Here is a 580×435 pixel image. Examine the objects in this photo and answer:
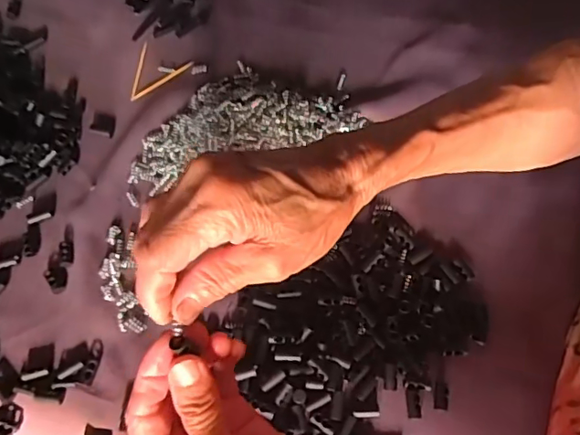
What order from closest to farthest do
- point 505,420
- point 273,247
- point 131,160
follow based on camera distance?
1. point 273,247
2. point 505,420
3. point 131,160

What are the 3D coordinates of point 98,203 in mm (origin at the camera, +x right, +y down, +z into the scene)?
(-148, -11, 407)

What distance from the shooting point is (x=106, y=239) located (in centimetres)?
39.8

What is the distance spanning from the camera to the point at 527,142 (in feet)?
1.02

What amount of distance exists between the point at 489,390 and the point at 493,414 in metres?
0.01

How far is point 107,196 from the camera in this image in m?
0.41

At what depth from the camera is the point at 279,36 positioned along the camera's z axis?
0.47 meters

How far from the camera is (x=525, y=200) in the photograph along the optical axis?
403 mm

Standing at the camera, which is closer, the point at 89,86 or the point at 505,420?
the point at 505,420

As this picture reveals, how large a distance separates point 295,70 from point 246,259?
273 millimetres

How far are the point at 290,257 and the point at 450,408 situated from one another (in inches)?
7.77

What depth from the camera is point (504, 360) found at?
0.36 m

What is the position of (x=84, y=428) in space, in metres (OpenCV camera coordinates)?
(-0.137, 0.140, 0.351)

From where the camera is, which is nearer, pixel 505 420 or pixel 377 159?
pixel 377 159

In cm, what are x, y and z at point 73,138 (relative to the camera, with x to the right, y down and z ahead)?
(-17.6, -6.4, 42.7)

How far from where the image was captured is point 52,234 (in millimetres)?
401

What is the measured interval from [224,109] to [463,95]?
0.19 meters

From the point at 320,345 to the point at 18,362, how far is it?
210 millimetres

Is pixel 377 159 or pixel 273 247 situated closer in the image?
pixel 273 247

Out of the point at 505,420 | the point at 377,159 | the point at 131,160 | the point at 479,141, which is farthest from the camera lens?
the point at 131,160

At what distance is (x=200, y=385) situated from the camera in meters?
0.25

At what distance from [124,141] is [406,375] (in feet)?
0.93

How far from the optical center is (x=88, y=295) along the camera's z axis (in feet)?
1.26
